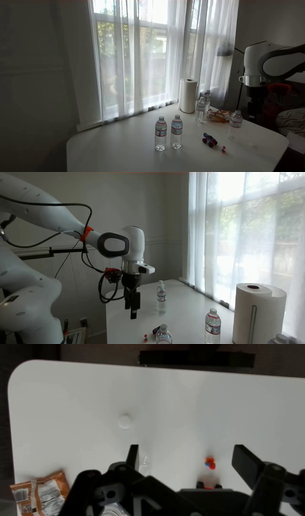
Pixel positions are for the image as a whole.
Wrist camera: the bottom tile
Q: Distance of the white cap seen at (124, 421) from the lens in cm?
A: 39.3 centimeters
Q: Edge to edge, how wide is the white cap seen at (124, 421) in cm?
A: 3.1 centimeters
